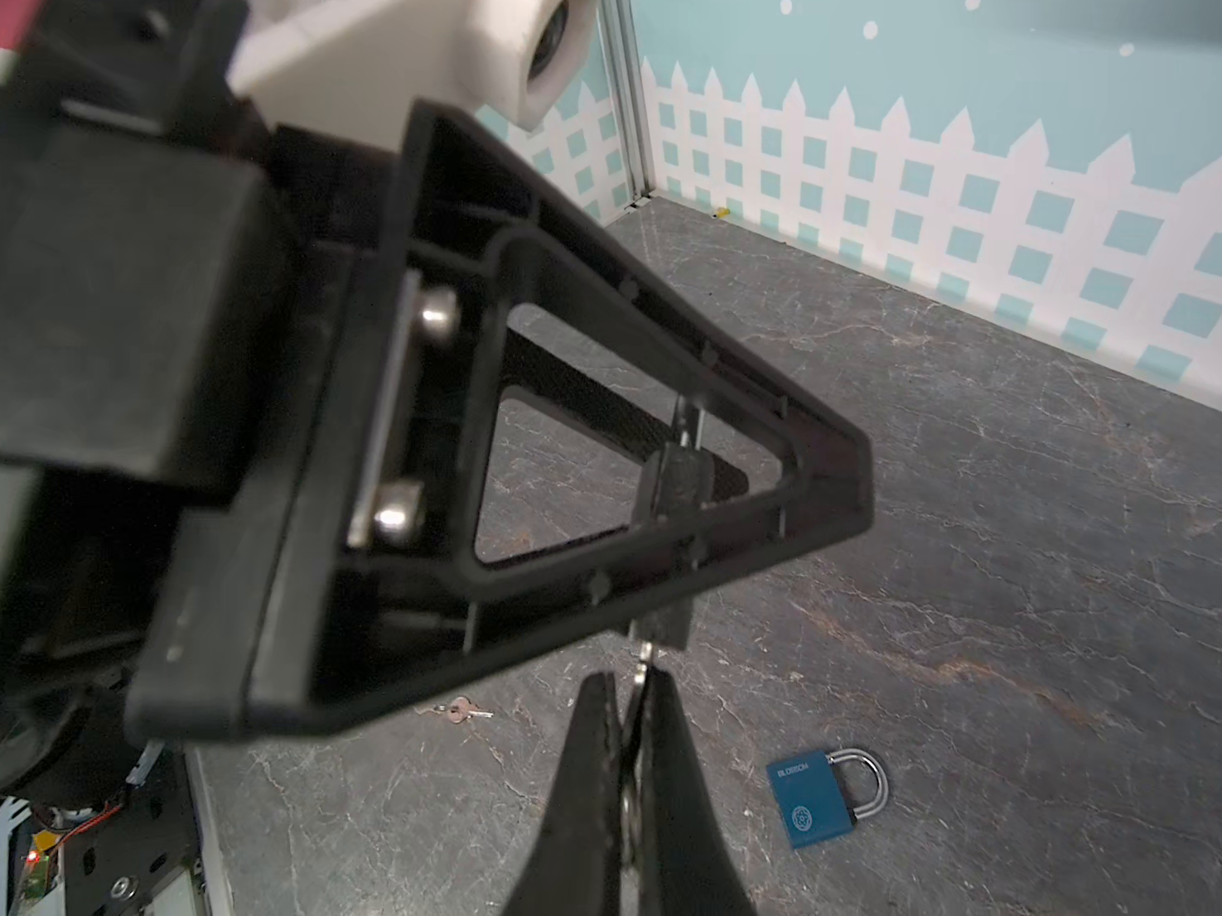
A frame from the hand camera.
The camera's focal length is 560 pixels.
(1) How long is it, the blue padlock @ x=818, y=817?
Solution: 6.6 cm
(2) So how far away from us is the blue padlock @ x=818, y=817 in this picture?
Solution: 29.9 cm
